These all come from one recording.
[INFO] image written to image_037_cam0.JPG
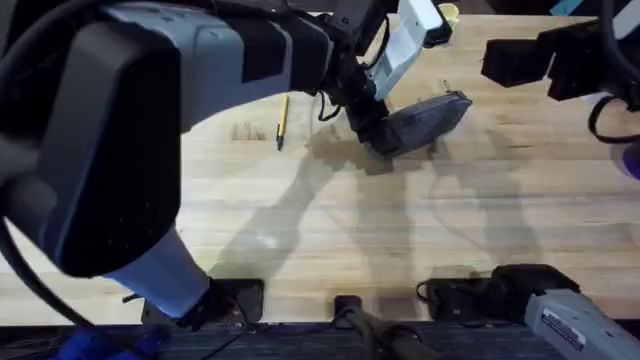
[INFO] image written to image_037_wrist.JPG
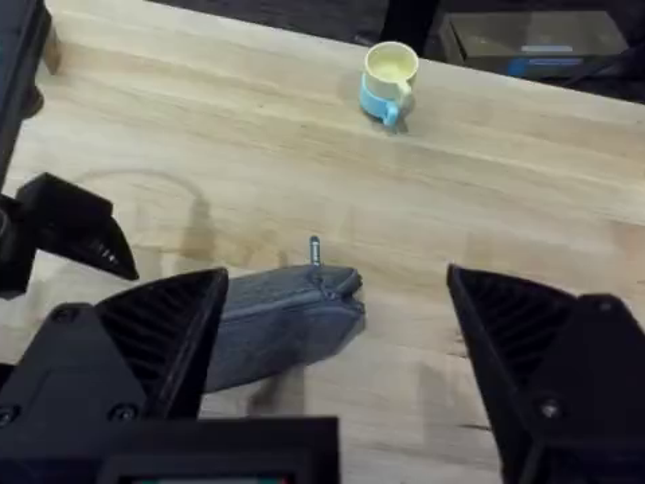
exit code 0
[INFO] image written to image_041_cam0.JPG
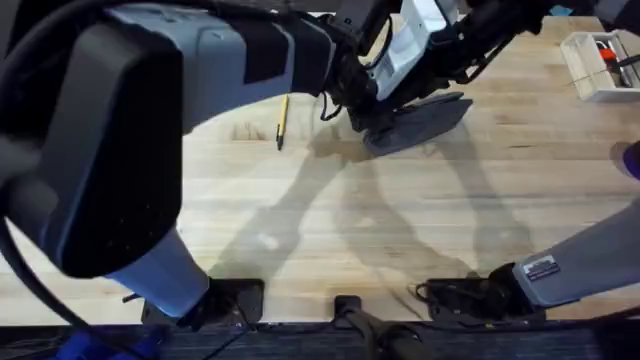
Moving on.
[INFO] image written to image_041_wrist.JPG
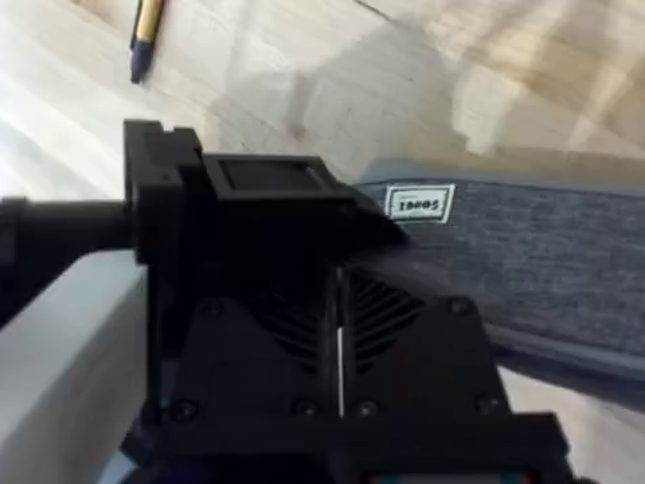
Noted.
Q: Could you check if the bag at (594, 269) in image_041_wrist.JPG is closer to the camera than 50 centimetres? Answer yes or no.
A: yes
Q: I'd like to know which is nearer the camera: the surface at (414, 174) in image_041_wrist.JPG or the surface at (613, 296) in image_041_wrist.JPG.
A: the surface at (613, 296) in image_041_wrist.JPG
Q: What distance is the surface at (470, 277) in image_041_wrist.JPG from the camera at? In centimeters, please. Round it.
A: 22 centimetres
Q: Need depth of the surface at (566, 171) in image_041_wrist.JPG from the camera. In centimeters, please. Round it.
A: 25 centimetres
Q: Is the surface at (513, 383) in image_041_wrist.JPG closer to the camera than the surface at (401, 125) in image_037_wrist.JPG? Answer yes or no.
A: yes
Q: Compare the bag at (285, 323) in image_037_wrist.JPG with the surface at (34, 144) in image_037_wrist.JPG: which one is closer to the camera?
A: the bag at (285, 323) in image_037_wrist.JPG
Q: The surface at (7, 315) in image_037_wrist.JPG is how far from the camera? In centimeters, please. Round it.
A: 43 centimetres
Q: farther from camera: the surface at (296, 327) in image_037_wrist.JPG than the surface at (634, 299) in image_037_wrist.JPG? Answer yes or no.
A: no
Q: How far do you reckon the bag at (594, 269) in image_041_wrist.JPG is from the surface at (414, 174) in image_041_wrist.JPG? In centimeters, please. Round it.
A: 10 centimetres
